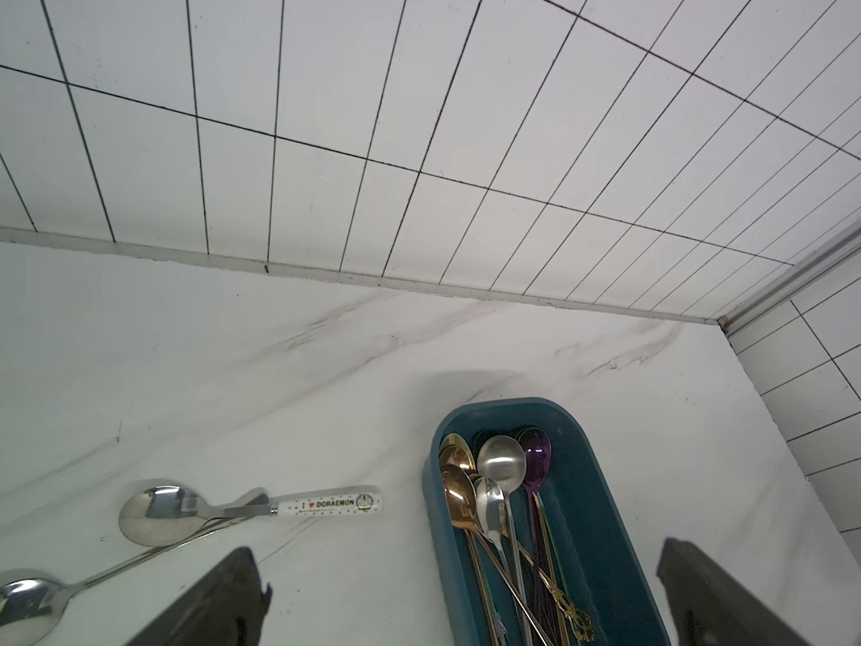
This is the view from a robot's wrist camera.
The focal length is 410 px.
[request] The silver spoon at column 9, row 617, left of the hand or right of it?
[reply] left
[request] How much does the wrist need to advance for the fingertips to be even with the silver spoon at column 9, row 617? No need to be exact.
[reply] approximately 8 centimetres
